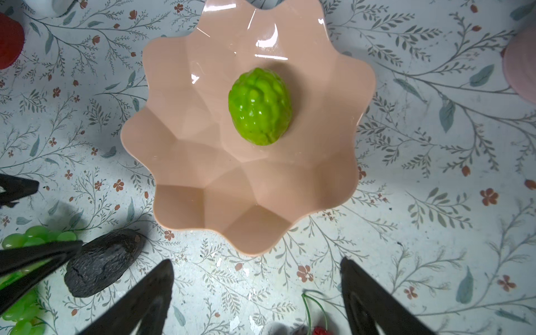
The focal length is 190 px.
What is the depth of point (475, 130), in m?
0.20
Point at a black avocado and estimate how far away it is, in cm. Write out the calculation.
Location: (107, 256)
Edge pixels: (92, 240), (116, 280)
Span in pixels = √((116 − 92)² + (280 − 240)²) = 47 px
Physical span ≈ 5.3 cm
Depth = focal length × physical span / span in pixels = 190 × 5.3 / 47 = 21.4 cm
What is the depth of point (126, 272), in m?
0.26
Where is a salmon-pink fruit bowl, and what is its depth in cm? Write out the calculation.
Location: (233, 187)
Edge pixels: (146, 102), (354, 140)
Span in pixels = √((354 − 146)² + (140 − 102)²) = 211 px
Physical span ≈ 23.0 cm
Depth = focal length × physical span / span in pixels = 190 × 23.0 / 211 = 20.7 cm
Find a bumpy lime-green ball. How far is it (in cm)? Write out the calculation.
Location: (259, 95)
Edge pixels: (231, 117), (290, 96)
Span in pixels = √((290 − 231)² + (117 − 96)²) = 63 px
Physical span ≈ 6.2 cm
Depth = focal length × physical span / span in pixels = 190 × 6.2 / 63 = 18.7 cm
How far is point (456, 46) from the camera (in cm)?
21.6
